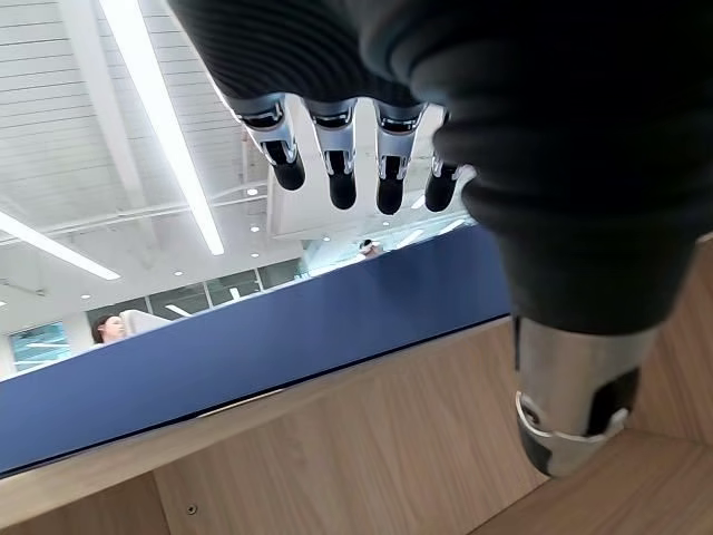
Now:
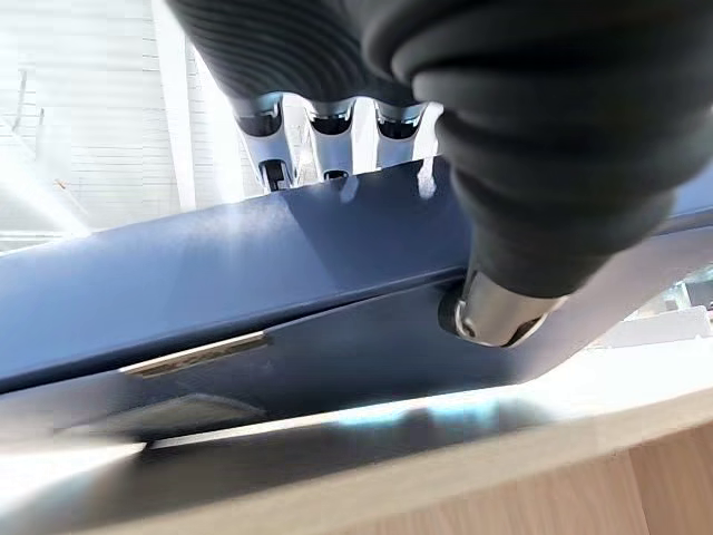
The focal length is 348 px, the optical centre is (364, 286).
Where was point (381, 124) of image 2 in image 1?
on the gripper
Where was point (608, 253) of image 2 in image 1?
on the gripper
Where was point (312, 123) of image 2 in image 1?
on the gripper
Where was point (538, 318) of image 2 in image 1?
on the gripper
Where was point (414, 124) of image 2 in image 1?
on the gripper
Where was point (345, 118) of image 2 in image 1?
on the gripper
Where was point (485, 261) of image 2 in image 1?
on the gripper
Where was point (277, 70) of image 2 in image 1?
on the gripper
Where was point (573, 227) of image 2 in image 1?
on the gripper
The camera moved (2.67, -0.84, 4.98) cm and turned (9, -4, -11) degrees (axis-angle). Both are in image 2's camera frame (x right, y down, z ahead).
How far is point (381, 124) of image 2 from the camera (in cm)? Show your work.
In image 1: it moves with the camera, so can't triangulate
Depth ~ 12.2 cm
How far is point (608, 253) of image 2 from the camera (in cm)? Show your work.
In image 1: it moves with the camera, so can't triangulate
Depth ~ 6.3 cm
